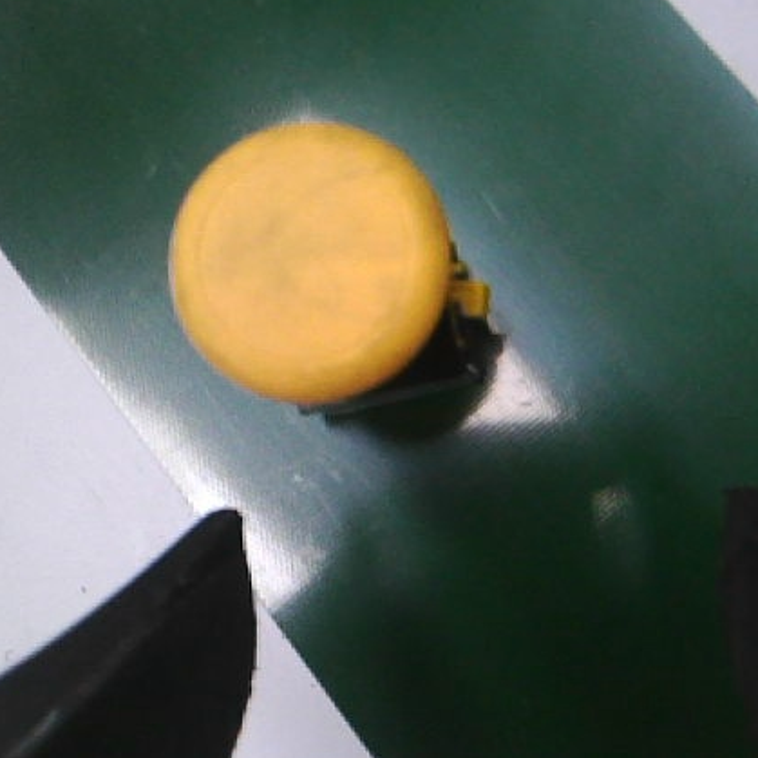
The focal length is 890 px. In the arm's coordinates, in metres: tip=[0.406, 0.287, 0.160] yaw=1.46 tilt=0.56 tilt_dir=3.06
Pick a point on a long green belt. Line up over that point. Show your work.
Long green belt: pixel (492, 574)
Where the gripper would land: (505, 548)
Offset right in the picture ~ -0.002 m
Offset up in the picture ~ -0.005 m
Picture right, in the arm's axes = (cos(yaw), sin(yaw)) = (cos(1.46), sin(1.46)) = (0.111, 0.994)
Picture up, in the arm's axes = (-sin(yaw), cos(yaw)) = (-0.994, 0.111)
Move = offset right * picture right + offset up * picture up = -0.002 * (0.111, 0.994) + (-0.005) * (-0.994, 0.111) = (0.005, -0.003) m
New position = tip + move = (0.406, 0.287) + (0.005, -0.003) = (0.411, 0.284) m
Length of the move = sqrt(0.005**2 + (-0.003)**2) = 0.006 m
Already lined up (within 0.02 m)? 0.006 < 0.02, so yes
